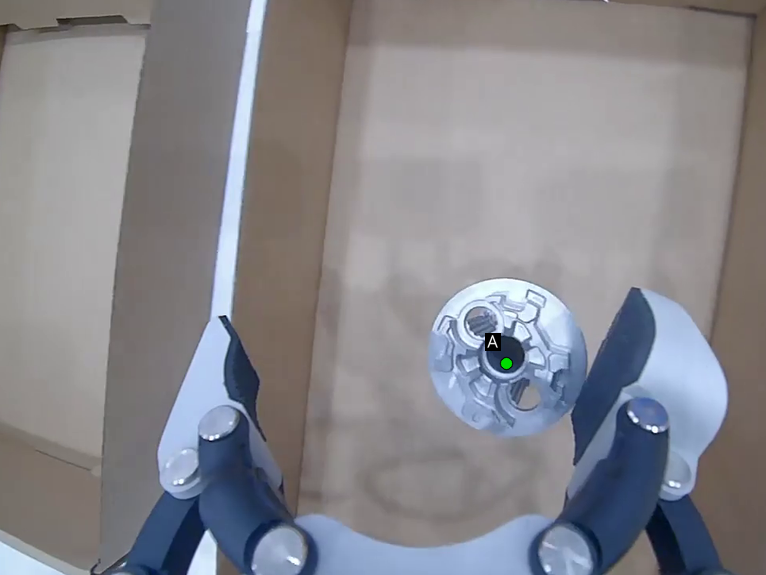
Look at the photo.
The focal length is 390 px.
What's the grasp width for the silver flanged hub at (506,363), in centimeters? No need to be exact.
Maybe 4 centimeters.
